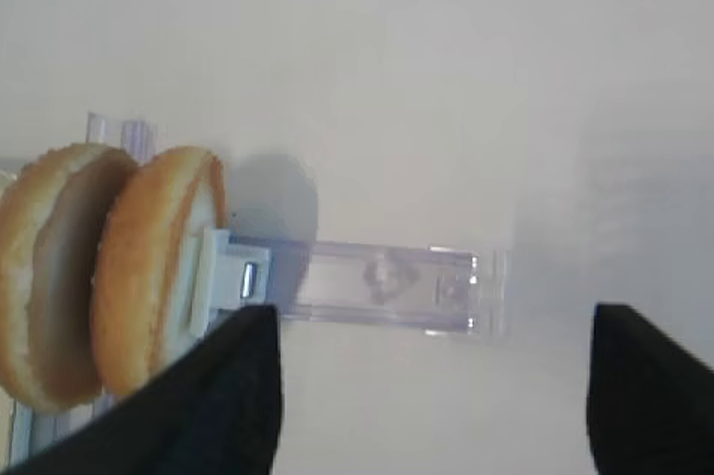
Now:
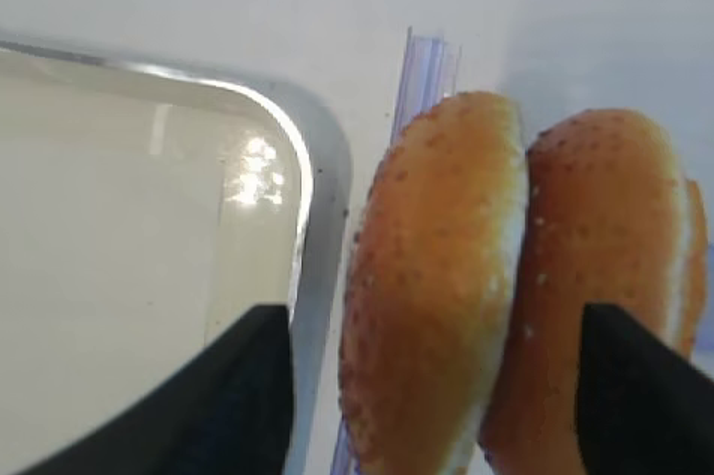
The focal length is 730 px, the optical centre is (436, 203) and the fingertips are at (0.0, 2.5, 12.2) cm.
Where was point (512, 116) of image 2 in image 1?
[83, 153]
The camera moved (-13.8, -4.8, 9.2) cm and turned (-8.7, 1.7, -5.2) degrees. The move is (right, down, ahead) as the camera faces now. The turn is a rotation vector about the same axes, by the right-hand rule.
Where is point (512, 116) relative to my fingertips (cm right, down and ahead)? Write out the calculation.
Match in image 1: (83, 153)
Lens distortion: small
Without the rotation = (83, 153) rotated by (8.7, -1.7, 5.2) degrees = (58, 4)
Shift in x = 58 - 512 = -454 px
Pixels from centre = 58 - 436 = -378 px
Depth = (focal length * move right - pixels from centre * move ahead) / shift = (730 * (-13.8) - (-378) * 9.2) / (-454) = (-10074 - (-3477.6)) / (-454) = -6596.4 / (-454) = 14.5 cm
Right of the camera = (x - centre x) * depth / focal length = (512 - 436) * 14.5 / 730 = 1.5 cm
Down from the camera = (y - centre y) * depth / focal length = (116 - 203) * 14.5 / 730 = -1.7 cm
From the fingertips = (right, down, depth) - fingertips = (1.5, -1.7, 14.5) - (0.0, 2.5, 12.2) = (1.5, -4.2, 2.3) cm
Between the fingers? no
